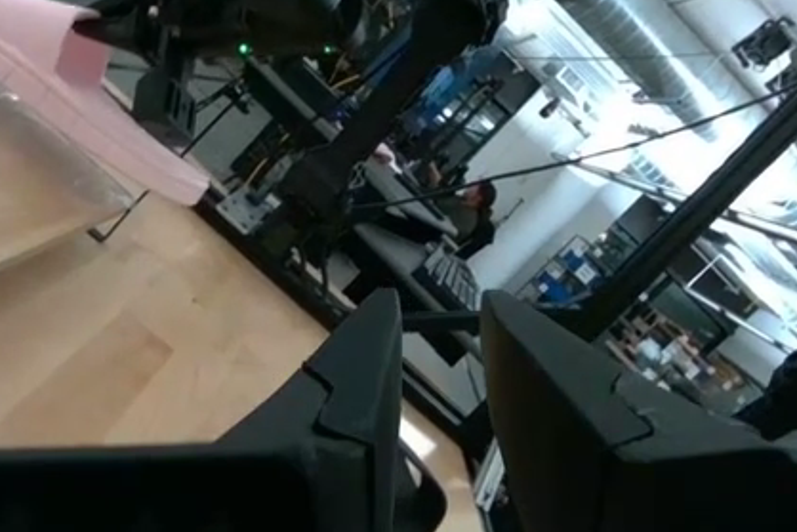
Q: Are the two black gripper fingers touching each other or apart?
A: Apart, with a gap between them
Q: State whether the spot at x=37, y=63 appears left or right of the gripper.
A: Left
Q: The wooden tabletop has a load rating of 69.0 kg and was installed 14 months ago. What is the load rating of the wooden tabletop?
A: 69.0 kg
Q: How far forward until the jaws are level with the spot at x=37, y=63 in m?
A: 0.333 meters
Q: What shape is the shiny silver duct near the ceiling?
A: A long round tube
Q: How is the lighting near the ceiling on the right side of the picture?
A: It is very bright and overexposed, with some areas washed out to white.
